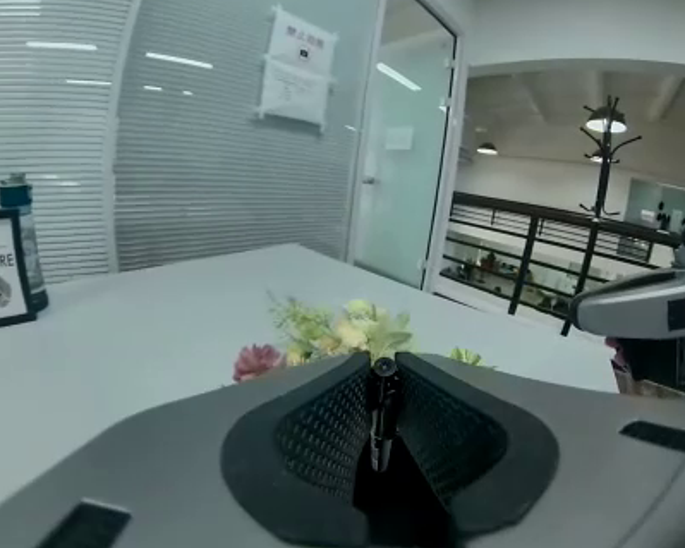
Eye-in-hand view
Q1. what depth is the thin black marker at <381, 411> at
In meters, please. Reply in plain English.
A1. Depth: 0.11 m.

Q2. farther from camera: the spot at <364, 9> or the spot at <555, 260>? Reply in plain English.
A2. the spot at <555, 260>

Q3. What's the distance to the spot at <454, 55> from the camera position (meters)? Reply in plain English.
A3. I'd say 1.50 m.

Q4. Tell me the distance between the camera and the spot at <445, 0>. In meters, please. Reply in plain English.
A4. Depth: 1.17 m.

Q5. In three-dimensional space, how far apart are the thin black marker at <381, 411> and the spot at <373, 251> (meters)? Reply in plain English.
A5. My estimate is 2.30 m.

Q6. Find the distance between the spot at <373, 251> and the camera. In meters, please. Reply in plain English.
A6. Its depth is about 2.38 m.

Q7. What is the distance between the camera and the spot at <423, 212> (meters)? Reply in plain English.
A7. It's about 2.04 m away.

